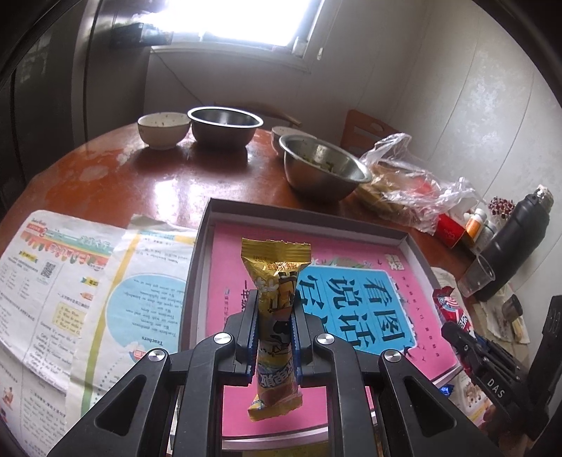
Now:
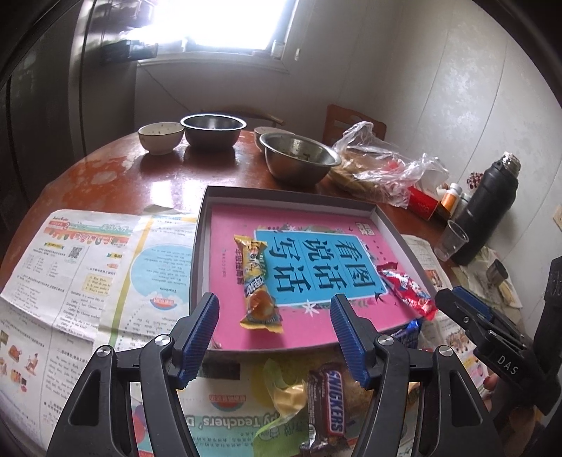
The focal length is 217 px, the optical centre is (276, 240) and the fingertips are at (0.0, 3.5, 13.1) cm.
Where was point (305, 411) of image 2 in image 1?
out of view
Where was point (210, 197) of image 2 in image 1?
[213, 212]
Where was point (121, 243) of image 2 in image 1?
[98, 265]
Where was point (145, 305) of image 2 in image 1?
[123, 358]
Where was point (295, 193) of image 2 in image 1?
[318, 214]
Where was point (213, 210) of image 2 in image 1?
[215, 229]
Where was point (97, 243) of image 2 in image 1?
[72, 261]
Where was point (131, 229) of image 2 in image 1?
[112, 247]
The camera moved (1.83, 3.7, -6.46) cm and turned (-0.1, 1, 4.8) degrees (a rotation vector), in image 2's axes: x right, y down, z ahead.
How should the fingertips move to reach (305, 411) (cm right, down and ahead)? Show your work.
In image 1: out of view, so can't triangulate
Depth: about 13.8 cm
Right of the camera: about 2.4 cm
Down from the camera: about 14.1 cm
From the fingertips = (right, down, depth) - fingertips = (2.4, 14.1, 13.8) - (0.0, 3.5, 13.1) = (2.4, 10.6, 0.7) cm
Between the fingers? no
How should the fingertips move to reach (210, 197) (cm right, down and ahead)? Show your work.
In image 1: (213, 212)
Lens distortion: too large to triangulate
Depth: about 29.7 cm
Right of the camera: about -9.5 cm
Down from the camera: about -6.3 cm
From the fingertips = (right, down, depth) - fingertips = (-9.5, -6.3, 29.7) - (0.0, 3.5, 13.1) = (-9.5, -9.8, 16.6) cm
Between the fingers? no
